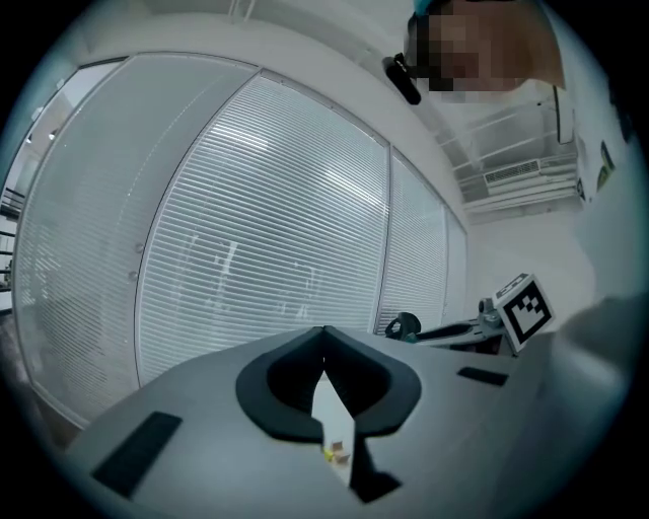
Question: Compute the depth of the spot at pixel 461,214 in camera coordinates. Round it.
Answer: roughly 202 centimeters

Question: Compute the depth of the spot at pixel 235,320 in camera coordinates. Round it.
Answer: roughly 47 centimeters

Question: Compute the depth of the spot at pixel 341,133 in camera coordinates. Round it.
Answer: roughly 79 centimeters

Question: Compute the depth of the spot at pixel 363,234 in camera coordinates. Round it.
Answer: roughly 80 centimeters

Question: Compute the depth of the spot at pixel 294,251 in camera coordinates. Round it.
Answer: roughly 61 centimeters

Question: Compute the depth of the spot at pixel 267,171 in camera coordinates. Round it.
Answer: roughly 57 centimeters

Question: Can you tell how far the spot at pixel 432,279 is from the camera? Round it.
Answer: roughly 121 centimeters

